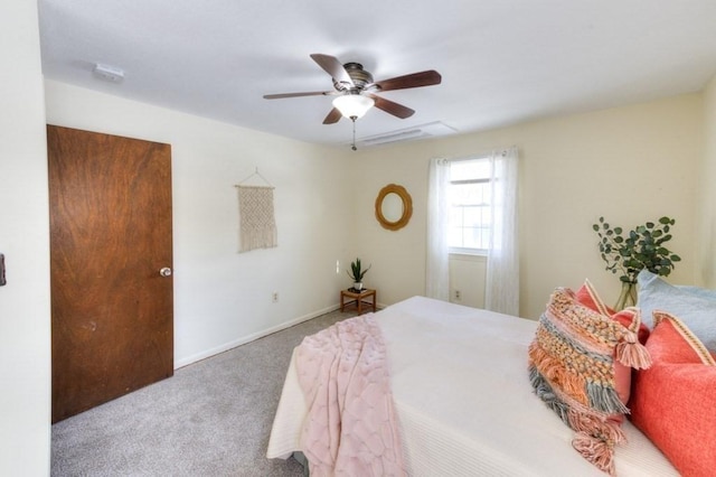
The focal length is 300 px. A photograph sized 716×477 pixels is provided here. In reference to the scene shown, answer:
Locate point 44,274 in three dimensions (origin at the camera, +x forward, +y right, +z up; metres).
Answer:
(1.41, -1.48, -0.17)

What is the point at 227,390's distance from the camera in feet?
8.09

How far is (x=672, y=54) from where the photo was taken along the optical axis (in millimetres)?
1829

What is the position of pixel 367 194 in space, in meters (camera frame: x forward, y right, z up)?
(4.61, 0.15, 0.68)

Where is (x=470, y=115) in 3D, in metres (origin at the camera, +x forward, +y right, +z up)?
(2.95, 1.10, 1.20)

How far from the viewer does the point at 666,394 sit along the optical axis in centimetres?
93

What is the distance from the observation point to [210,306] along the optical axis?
121 inches

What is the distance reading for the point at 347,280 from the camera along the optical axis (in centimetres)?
471

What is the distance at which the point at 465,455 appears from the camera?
1.12 m

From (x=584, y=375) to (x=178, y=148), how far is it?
332cm

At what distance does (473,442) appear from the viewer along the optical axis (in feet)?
3.67

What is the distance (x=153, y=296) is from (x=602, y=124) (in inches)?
170

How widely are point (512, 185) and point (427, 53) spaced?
1975 mm

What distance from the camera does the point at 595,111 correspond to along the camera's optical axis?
2.82 metres

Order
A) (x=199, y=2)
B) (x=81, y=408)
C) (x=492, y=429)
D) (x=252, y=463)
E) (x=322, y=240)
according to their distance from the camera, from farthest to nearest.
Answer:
(x=322, y=240) → (x=81, y=408) → (x=252, y=463) → (x=199, y=2) → (x=492, y=429)

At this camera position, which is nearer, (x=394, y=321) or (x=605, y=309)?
(x=605, y=309)

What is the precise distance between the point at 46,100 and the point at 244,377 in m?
2.56

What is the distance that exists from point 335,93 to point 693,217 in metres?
3.06

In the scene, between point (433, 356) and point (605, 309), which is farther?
point (433, 356)

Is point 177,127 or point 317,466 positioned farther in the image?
point 177,127

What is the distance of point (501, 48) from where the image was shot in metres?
1.76

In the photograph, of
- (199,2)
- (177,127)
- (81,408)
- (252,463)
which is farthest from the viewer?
(177,127)

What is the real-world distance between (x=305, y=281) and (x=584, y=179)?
3.34 metres
